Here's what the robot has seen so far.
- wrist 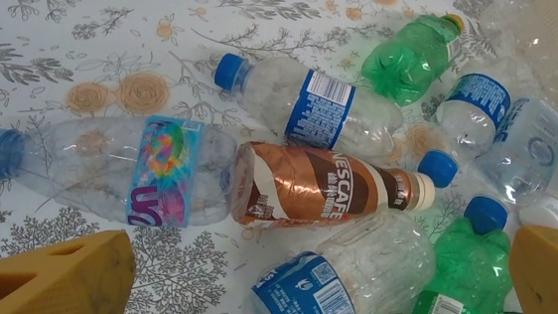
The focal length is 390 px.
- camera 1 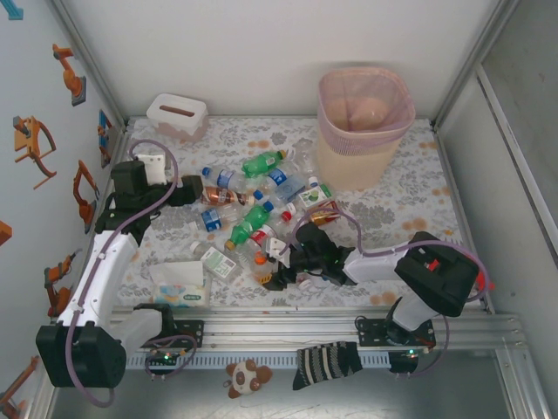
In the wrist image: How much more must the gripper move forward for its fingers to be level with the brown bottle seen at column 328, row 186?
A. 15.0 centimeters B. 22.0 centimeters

A

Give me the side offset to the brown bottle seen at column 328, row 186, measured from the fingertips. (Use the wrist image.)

Right by 0.7 centimeters.

